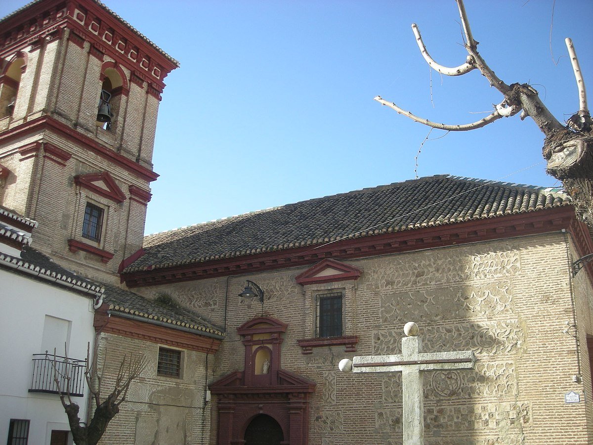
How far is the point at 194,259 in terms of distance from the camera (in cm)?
1725

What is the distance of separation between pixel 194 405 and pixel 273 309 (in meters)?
3.21

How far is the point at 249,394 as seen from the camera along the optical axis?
15.5 metres

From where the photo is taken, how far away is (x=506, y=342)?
12844 millimetres

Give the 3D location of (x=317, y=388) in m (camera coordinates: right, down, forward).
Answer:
(0.51, 4.05, 14.70)

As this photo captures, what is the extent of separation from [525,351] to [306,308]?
542cm

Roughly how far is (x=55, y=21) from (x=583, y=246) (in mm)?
16143

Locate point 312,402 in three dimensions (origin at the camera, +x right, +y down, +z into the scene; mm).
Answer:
(379, 4390, 14695)

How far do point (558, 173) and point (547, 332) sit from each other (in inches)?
306

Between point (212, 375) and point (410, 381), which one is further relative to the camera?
point (212, 375)

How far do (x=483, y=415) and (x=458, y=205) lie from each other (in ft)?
16.4

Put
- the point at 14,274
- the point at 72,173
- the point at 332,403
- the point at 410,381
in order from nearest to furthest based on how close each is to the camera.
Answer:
1. the point at 410,381
2. the point at 14,274
3. the point at 332,403
4. the point at 72,173

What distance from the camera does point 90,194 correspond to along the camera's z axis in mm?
17875

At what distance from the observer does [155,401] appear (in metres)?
14.8

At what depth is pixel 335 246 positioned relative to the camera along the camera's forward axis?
15375 millimetres

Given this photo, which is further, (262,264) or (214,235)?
(214,235)

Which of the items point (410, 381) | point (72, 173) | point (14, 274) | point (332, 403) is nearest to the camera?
point (410, 381)

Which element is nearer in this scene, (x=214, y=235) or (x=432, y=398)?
(x=432, y=398)

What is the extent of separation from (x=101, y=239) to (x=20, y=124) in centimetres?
401

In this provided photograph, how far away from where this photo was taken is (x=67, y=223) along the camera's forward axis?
17.0 metres

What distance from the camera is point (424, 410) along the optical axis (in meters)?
13.2

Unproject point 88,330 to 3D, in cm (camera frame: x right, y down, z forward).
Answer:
(-470, 243, 1362)

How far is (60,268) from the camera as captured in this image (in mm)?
14891
